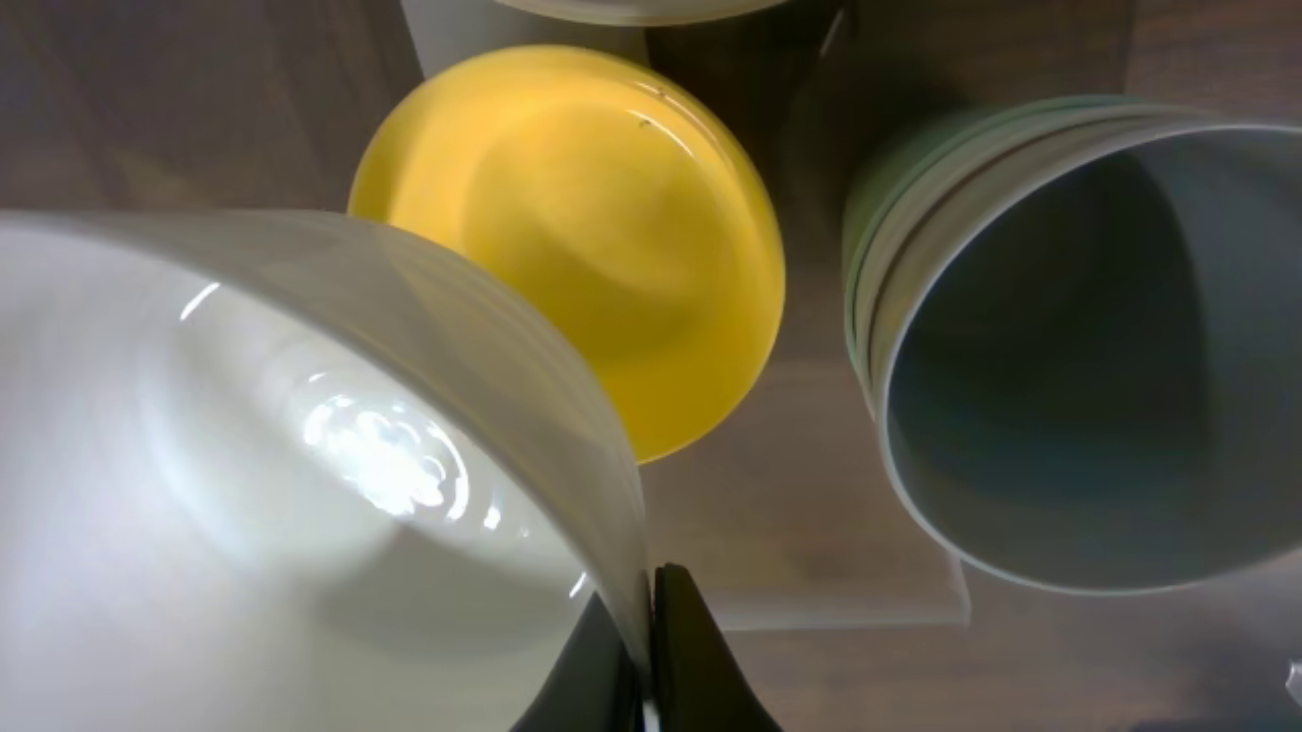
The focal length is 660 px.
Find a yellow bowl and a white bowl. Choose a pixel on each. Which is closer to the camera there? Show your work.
Yellow bowl: pixel (593, 226), depth ≈ 21.9 cm
White bowl: pixel (267, 468), depth ≈ 13.1 cm
Depths: 13.1 < 21.9
Closer to the camera: white bowl
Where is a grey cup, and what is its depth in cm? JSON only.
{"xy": [1099, 367], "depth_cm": 16.0}
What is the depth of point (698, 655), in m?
0.067
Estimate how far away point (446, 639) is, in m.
0.137
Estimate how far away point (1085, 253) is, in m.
0.184
